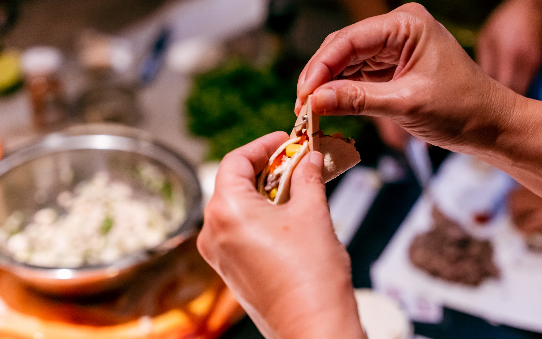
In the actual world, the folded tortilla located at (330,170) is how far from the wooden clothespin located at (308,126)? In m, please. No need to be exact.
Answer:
approximately 0.04 meters
